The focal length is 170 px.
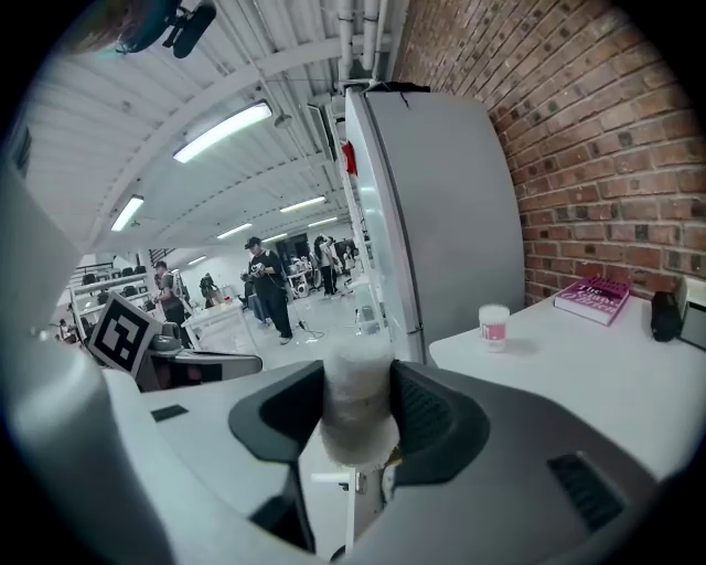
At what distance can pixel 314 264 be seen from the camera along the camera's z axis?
379.6 cm

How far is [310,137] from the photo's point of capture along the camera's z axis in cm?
210.2

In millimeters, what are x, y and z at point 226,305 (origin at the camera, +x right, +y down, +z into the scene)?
(-1315, 244, 1433)

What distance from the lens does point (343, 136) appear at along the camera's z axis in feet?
3.224

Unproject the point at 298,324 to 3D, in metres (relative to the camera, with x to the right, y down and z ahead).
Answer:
(-0.976, 0.734, 2.658)

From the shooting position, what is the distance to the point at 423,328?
51.1 cm

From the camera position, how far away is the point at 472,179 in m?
0.434

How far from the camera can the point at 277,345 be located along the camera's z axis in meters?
2.066

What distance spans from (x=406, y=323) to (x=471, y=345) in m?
0.225

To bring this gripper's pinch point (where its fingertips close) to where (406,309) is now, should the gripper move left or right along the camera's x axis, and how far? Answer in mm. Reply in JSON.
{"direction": "right", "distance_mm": 157}

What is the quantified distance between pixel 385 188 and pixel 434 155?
0.205m

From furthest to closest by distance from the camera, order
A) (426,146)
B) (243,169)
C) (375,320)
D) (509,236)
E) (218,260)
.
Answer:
(218,260) → (243,169) → (375,320) → (509,236) → (426,146)

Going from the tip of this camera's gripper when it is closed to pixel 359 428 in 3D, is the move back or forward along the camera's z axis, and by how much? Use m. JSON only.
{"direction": "back", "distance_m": 0.028}

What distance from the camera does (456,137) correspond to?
408mm

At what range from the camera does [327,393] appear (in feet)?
0.279

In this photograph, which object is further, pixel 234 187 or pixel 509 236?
pixel 234 187

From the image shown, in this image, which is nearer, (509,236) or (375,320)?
(509,236)

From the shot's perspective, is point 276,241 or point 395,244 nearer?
point 395,244

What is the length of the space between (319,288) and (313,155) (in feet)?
9.481

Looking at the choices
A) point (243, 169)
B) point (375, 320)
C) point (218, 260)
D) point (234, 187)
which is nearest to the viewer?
point (375, 320)

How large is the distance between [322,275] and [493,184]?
3529 millimetres

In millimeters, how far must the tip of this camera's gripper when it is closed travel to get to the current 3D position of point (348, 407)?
32

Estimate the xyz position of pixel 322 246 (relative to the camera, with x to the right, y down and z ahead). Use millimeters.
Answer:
(-741, -746, 3537)

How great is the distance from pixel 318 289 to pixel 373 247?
3.422 metres

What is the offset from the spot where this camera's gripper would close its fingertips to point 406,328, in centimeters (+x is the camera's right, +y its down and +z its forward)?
(16.2, 9.5, 39.6)

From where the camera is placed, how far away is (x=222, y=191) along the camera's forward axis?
255.9 centimetres

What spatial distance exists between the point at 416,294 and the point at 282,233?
12.955 ft
